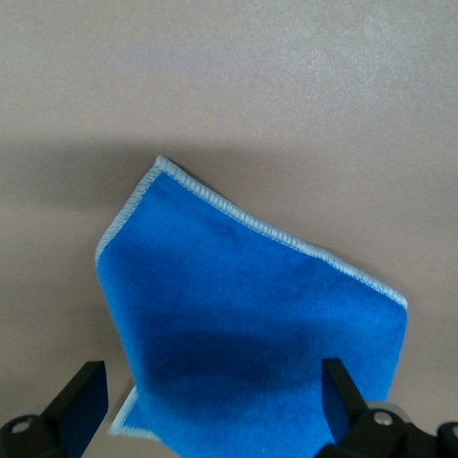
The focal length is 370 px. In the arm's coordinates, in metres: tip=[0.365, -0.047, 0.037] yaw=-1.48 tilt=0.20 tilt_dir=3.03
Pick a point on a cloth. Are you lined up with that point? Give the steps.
Cloth: at (252, 329)
Going straight down, the gripper lands at: (220, 328)
Error right in the picture ≈ 0.017 m
Error up in the picture ≈ -0.002 m
Picture right, in the arm's axes = (cos(yaw), sin(yaw)) = (cos(-1.48), sin(-1.48)) = (0.091, -0.996)
Picture up, in the arm's axes = (-sin(yaw), cos(yaw)) = (0.996, 0.091)
Move = error right · picture right + error up · picture up = 0.017 · (0.091, -0.996) + (-0.002) · (0.996, 0.091) = (0.000, -0.017) m
Goal = tip + move = (0.365, -0.047) + (0.000, -0.017) = (0.365, -0.064) m
Length of the move = √(0.000² + (-0.017)²) = 0.017 m
Lined up (within 0.02 m)? 0.017 < 0.02, so yes
